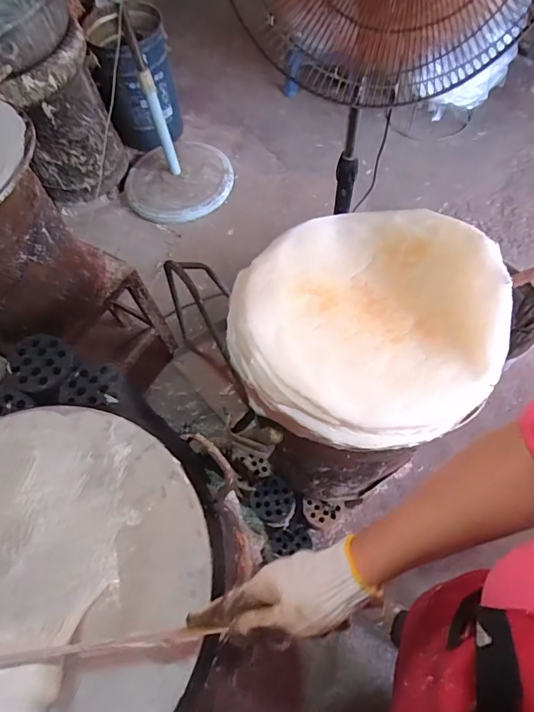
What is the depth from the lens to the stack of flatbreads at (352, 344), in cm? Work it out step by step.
Opposite edges: (226, 329), (510, 329)
Actual size parallel to the image plane ≈ 39.7 cm
Size in the image = 510 − 226 = 284 px
Focal length ≈ 450 px
Depth = focal length × actual size / size in the image = 450 × 39.7 / 284 = 62.9 cm
